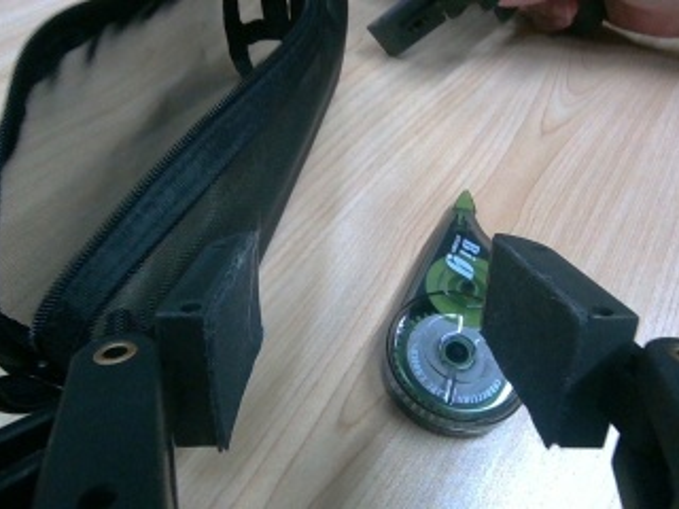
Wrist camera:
### From where this photo was taken, how far away is the correction tape at (455, 327)? I need it in centimeters. Leave out the unit.
16.0

### How much further from the camera does the point at (54, 66) appear to be than the point at (612, 410)? I need it in centimeters. Leave out the unit.
6.7

### Compare the point at (408, 486) with the point at (404, 32): which one is closer to the camera?
point at (408, 486)

### Which is farther from the spot the photo was taken from, the point at (436, 232) or the point at (238, 189)?
point at (436, 232)

### the depth at the point at (544, 98)? I need it in centimeters. Leave out the unit.
26.4

### Give me the direct distance from the point at (404, 32) to the correction tape at (455, 327). I need it in centimeters. Leave out the unit.
18.8

### Length of the straight line joining the point at (238, 189) and the point at (612, 410)? I need it in centimeters. Leave out the unit.
10.1

### In three-dimensional space, how far apart are the point at (544, 98) and the point at (54, 66)? I need it in centimeters. Leave out the unit.
24.2

